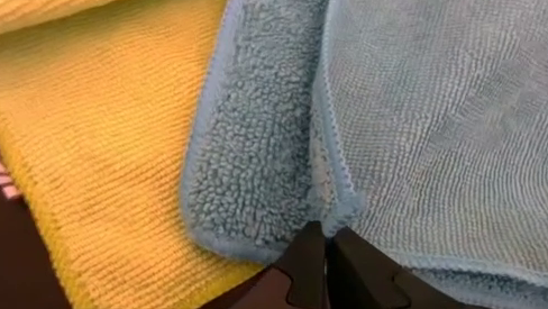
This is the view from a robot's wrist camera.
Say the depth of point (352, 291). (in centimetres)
7.2
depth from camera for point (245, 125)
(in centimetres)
10.8
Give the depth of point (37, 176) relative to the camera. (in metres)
0.097
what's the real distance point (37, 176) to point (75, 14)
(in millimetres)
52
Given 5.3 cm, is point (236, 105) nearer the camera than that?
No
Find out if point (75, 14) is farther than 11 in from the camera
No
